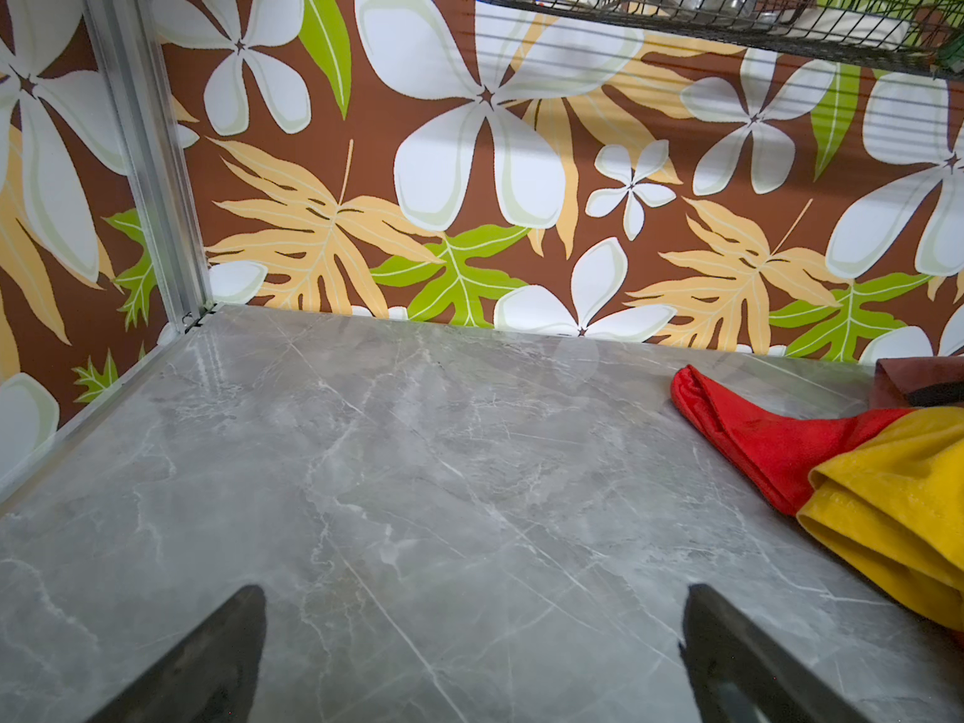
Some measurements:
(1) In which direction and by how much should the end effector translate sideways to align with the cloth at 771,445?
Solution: Right: 233mm
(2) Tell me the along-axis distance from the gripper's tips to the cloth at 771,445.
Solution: 203mm
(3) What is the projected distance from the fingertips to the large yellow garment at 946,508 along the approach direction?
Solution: 110mm
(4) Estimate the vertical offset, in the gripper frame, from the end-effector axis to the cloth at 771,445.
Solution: Down: 105mm
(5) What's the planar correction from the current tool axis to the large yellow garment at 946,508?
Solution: Right: 260mm, then down: 78mm
